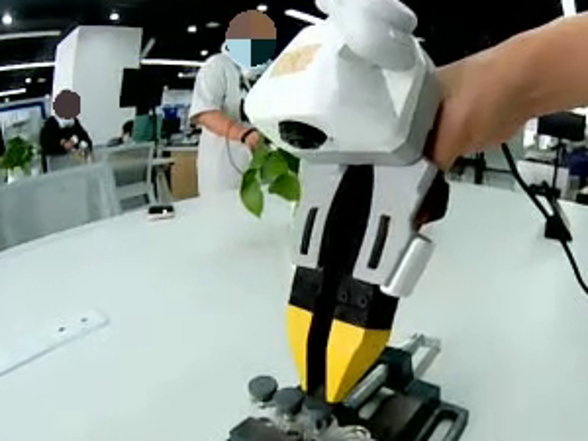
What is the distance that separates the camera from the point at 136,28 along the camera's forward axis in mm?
5478

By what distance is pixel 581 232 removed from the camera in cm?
92.4

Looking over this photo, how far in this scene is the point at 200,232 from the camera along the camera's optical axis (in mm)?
904

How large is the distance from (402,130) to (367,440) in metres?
0.166

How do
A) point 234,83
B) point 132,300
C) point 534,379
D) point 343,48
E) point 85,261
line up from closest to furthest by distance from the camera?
point 343,48
point 534,379
point 132,300
point 85,261
point 234,83

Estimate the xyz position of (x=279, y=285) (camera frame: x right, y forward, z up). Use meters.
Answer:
(-0.021, 0.584, -0.089)

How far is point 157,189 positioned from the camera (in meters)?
3.593

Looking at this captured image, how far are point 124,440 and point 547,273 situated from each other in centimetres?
68.0

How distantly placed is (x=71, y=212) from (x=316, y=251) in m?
1.032

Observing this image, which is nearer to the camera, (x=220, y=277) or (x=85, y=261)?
(x=220, y=277)

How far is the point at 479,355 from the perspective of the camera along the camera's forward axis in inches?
14.71

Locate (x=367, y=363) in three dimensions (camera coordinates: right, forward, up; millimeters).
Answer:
(36, 202, -73)

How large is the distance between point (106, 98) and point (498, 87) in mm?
6122

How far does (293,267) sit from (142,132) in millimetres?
3632

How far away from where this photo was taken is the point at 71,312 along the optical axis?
51.4 cm

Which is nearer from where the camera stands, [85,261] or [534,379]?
[534,379]

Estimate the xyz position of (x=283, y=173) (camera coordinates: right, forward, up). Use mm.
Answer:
(-20, 710, 80)

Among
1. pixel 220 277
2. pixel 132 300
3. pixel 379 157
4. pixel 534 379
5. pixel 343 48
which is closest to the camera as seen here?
pixel 343 48

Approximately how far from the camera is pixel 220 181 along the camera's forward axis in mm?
1540

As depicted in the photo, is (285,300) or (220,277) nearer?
(285,300)

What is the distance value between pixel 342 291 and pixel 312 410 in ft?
0.231

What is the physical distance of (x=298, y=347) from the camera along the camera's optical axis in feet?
0.730

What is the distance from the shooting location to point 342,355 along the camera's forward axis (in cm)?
20.0
